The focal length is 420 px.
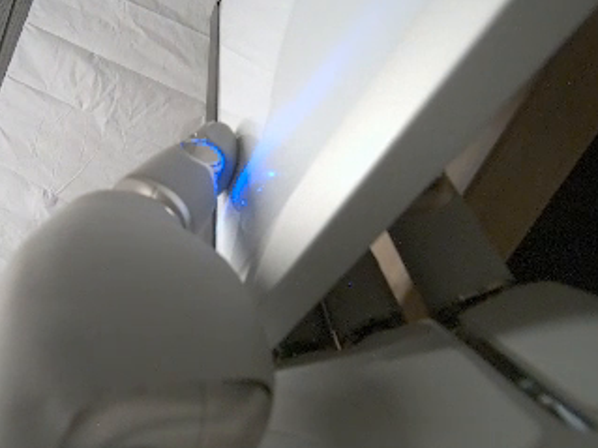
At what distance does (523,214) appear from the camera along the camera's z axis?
17.6cm

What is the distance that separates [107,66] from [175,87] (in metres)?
0.169

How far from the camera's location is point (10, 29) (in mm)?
1621

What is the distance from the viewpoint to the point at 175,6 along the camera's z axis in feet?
2.892

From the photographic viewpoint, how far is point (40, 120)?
89.1cm

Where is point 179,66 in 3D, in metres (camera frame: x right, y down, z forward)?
(-0.263, -0.316, 0.888)

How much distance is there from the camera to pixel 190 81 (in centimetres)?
88.9

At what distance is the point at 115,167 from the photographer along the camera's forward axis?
0.896 meters

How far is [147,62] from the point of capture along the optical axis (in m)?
0.887

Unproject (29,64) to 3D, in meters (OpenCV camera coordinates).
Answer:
(-0.639, -0.355, 0.886)

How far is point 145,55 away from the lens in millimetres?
887

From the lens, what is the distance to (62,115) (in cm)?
89.0

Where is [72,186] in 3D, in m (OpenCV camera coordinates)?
(-0.535, -0.085, 0.896)
